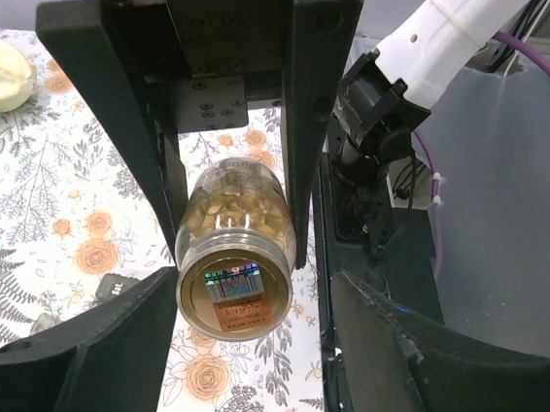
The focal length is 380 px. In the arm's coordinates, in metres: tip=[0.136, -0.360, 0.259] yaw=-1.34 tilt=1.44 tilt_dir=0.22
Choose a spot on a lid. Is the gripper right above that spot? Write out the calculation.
Lid: at (234, 287)
Going straight down, the gripper lands at: (255, 277)
Gap right in the picture ≈ -0.008 m
Gap up in the picture ≈ -0.012 m
Picture right, in the arm's axes = (cos(yaw), sin(yaw)) = (cos(-1.34), sin(-1.34)) = (0.229, -0.973)
Picture up, in the arm's axes = (-sin(yaw), cos(yaw)) = (0.973, 0.229)
Move = gap right × picture right + gap up × picture up = -0.008 × (0.229, -0.973) + (-0.012) × (0.973, 0.229) = (-0.014, 0.005) m
New position = tip + move = (0.136, -0.360) + (-0.014, 0.005) = (0.122, -0.355) m
Length of the move = √((-0.014)² + 0.005²) = 0.015 m
Lined up (within 0.02 m)? 0.015 < 0.02, so yes
